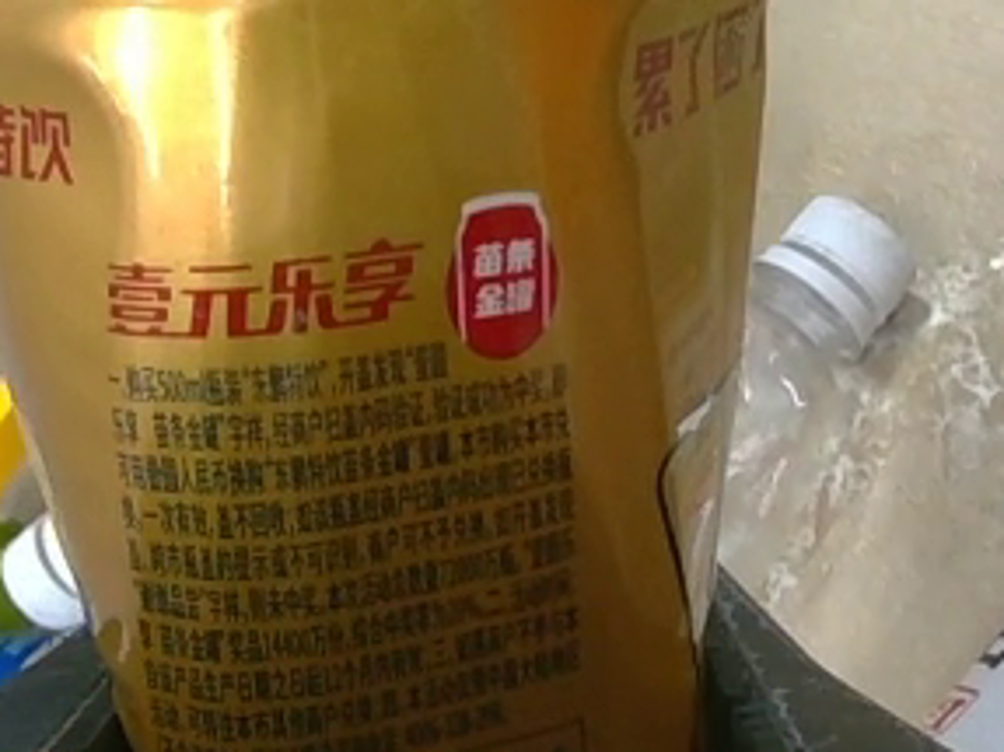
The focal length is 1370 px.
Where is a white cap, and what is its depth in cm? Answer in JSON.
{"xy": [837, 250], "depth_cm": 29.9}
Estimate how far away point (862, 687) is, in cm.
29.8
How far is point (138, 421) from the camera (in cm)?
8.0
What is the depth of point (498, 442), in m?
0.082
